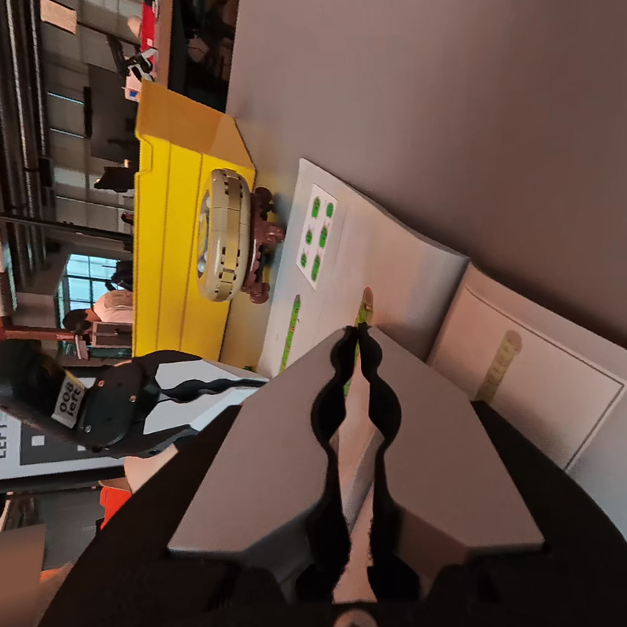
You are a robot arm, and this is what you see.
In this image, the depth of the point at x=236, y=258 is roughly 11.6 in.
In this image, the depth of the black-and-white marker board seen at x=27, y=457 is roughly 32.8 in.
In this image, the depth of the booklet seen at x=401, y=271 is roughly 5.5 in.
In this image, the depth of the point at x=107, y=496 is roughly 99.7 in.
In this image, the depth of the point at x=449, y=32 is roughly 5.8 in.
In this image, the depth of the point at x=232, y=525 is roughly 2.6 in.
